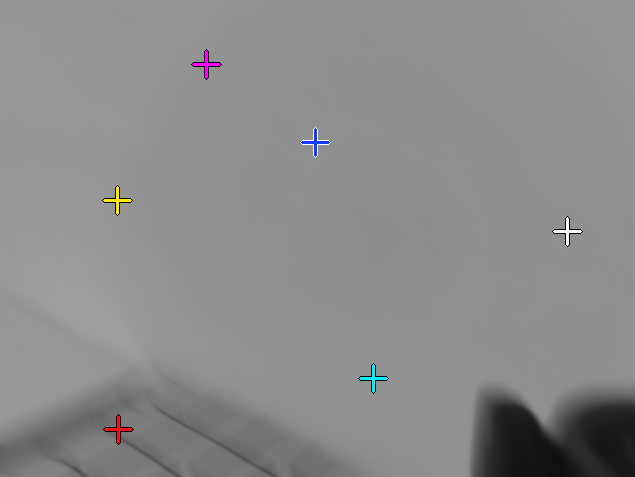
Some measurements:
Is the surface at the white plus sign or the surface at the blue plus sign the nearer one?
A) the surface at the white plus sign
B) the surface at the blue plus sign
A
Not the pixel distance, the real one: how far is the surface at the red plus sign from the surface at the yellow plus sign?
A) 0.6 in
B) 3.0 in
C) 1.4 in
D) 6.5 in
D
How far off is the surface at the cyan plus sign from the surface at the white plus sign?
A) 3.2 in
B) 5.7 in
B
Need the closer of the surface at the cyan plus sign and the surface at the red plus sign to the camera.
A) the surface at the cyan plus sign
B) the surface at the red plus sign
A
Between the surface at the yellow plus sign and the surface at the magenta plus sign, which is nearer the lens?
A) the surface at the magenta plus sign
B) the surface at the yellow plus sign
A
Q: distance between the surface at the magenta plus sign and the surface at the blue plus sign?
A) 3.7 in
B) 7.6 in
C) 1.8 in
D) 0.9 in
A
